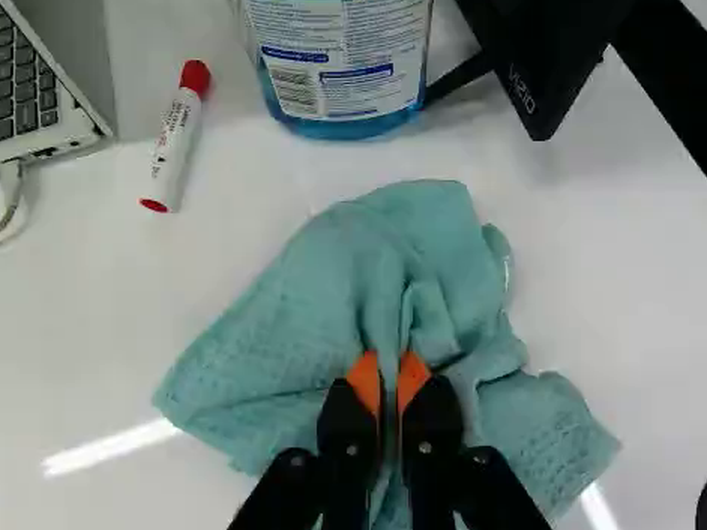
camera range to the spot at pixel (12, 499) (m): 0.196
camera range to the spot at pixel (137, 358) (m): 0.224
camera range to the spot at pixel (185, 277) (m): 0.243
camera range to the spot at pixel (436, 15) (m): 0.316
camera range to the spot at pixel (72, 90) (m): 0.245
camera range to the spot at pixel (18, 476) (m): 0.201
